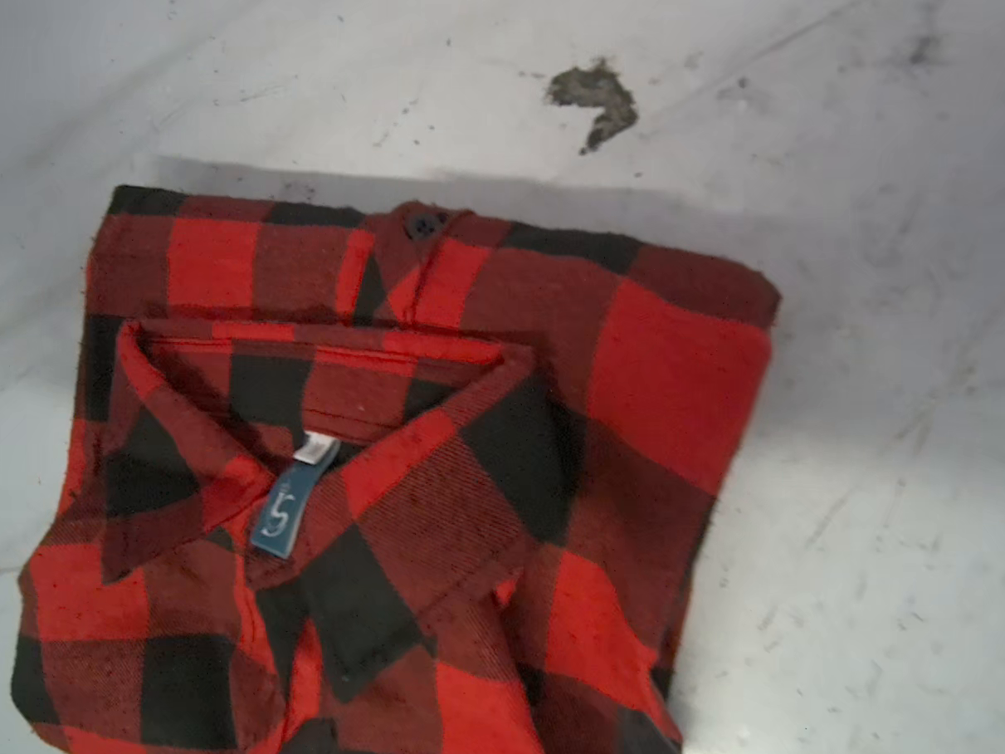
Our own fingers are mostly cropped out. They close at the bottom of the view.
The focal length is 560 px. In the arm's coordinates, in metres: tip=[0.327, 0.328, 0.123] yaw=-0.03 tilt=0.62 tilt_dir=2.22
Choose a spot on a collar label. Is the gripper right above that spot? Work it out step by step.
Collar label: pixel (275, 526)
Going straight down, the gripper lands at: (566, 610)
Offset right in the image ≈ -0.081 m
Offset up in the image ≈ 0.023 m
Image right, in the arm's axes = (cos(yaw), sin(yaw)) = (cos(-0.03), sin(-0.03)) = (1.000, -0.030)
Image up, in the arm's axes = (-sin(yaw), cos(yaw)) = (0.030, 1.000)
Move = offset right × image right + offset up × image up = -0.081 × (1.000, -0.030) + 0.023 × (0.030, 1.000) = (-0.080, 0.025) m
Goal = tip + move = (0.327, 0.328) + (-0.080, 0.025) = (0.247, 0.353) m
Distance to move = √((-0.080)² + 0.025²) = 0.084 m
Lined up (within 0.02 m)? 0.084 ≥ 0.02, so no
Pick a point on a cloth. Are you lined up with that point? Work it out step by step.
Cloth: pixel (524, 370)
Going straight down, the gripper lands at: (566, 610)
Offset right in the image ≈ -0.005 m
Offset up in the image ≈ 0.064 m
Image right, in the arm's axes = (cos(yaw), sin(yaw)) = (cos(-0.03), sin(-0.03)) = (1.000, -0.030)
Image up, in the arm's axes = (-sin(yaw), cos(yaw)) = (0.030, 1.000)
Move = offset right × image right + offset up × image up = -0.005 × (1.000, -0.030) + 0.064 × (0.030, 1.000) = (-0.003, 0.064) m
Goal = tip + move = (0.327, 0.328) + (-0.003, 0.064) = (0.324, 0.392) m
Distance to move = √((-0.003)² + 0.064²) = 0.064 m
Lined up (within 0.02 m)? 0.064 ≥ 0.02, so no
